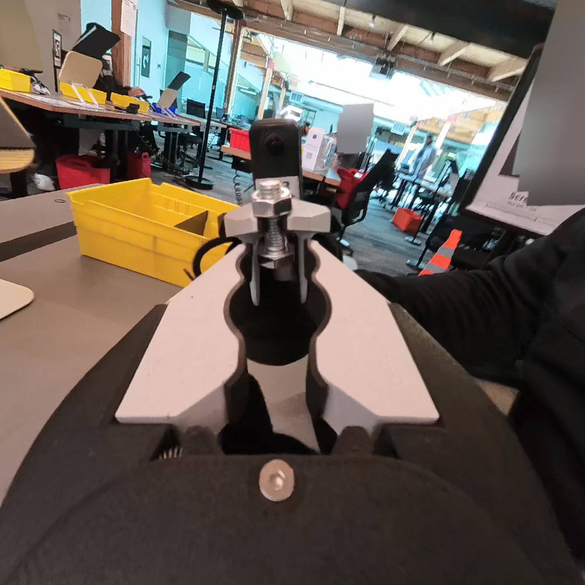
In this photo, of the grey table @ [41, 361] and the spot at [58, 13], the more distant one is the spot at [58, 13].
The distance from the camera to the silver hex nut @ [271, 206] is 4.7 in.
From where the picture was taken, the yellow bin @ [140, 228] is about 16.7 in away.
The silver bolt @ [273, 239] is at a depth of 5.2 in.
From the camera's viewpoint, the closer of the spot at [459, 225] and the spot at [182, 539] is the spot at [182, 539].
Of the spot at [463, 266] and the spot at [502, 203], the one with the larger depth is the spot at [463, 266].
